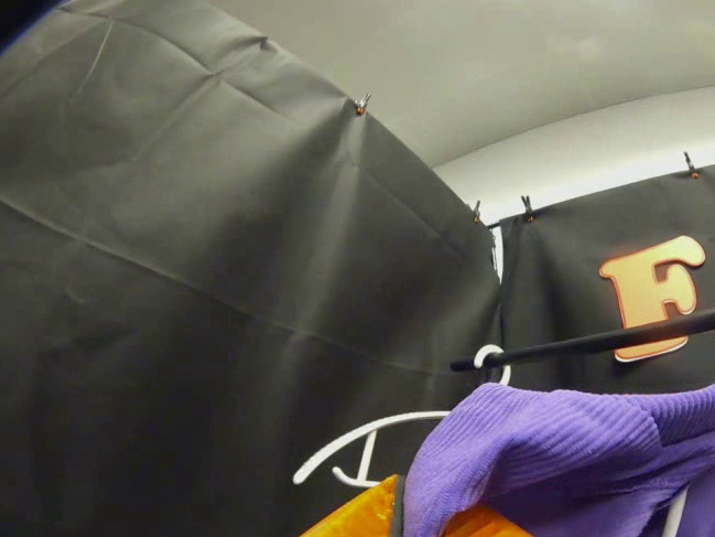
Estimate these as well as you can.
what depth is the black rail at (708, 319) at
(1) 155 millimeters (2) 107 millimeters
(1) 155 millimeters
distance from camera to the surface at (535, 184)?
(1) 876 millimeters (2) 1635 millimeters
(2) 1635 millimeters
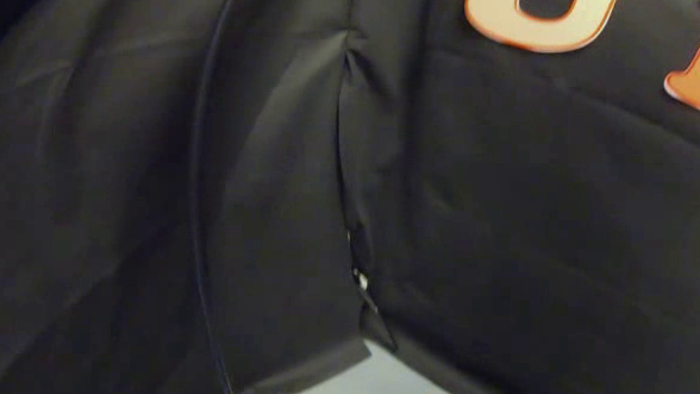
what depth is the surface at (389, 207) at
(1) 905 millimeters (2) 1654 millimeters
(1) 905 millimeters
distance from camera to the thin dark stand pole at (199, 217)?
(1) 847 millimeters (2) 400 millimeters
(2) 400 millimeters
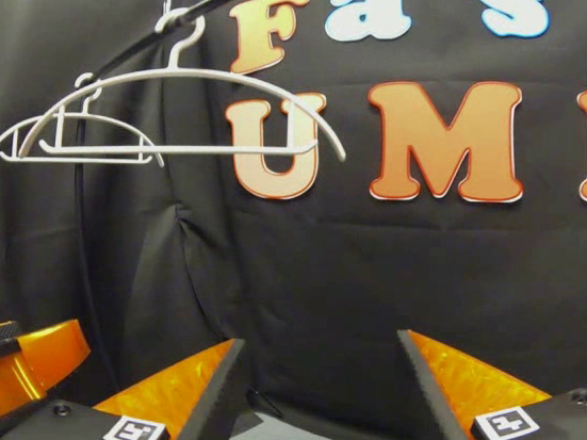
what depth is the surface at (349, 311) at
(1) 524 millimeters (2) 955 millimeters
(2) 955 millimeters
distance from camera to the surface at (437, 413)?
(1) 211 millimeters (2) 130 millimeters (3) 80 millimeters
(3) 80 millimeters
